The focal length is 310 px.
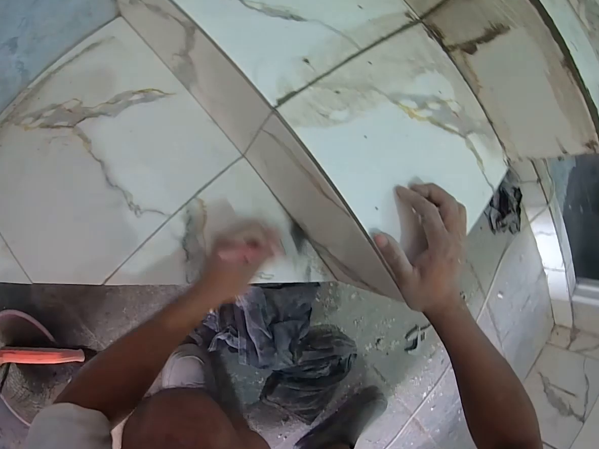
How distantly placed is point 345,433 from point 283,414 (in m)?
0.154

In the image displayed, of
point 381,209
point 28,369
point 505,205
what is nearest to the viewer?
point 381,209

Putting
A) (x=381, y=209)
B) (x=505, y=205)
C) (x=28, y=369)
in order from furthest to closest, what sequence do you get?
(x=505, y=205) → (x=28, y=369) → (x=381, y=209)

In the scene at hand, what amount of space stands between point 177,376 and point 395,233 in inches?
18.15

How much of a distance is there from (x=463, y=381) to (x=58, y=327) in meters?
0.698

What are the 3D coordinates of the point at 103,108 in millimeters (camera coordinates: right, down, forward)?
(-302, -194, 398)

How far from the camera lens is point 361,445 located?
68.2 cm

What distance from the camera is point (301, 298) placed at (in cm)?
60.2

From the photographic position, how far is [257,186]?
476 mm

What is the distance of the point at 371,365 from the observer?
2.227ft

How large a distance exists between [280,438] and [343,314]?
33.6 cm

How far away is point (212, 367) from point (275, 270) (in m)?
0.247

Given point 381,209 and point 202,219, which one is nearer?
point 381,209

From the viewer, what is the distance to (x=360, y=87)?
0.324 metres

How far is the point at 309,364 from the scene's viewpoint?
567 millimetres

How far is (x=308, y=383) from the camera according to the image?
588mm

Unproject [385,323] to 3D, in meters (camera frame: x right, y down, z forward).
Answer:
(0.206, 0.227, 0.690)

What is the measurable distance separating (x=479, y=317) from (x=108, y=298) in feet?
3.220

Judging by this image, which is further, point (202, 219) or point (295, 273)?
point (295, 273)

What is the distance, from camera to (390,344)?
27.39 inches

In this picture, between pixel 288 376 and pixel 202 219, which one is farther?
pixel 288 376

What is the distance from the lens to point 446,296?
0.299 meters

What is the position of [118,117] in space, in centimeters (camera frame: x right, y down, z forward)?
(-27.8, -17.7, 41.1)
